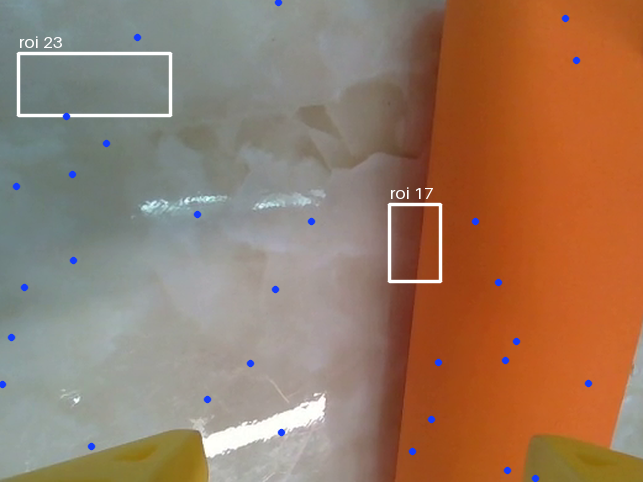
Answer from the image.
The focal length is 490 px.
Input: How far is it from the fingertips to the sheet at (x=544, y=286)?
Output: 6.9 centimeters
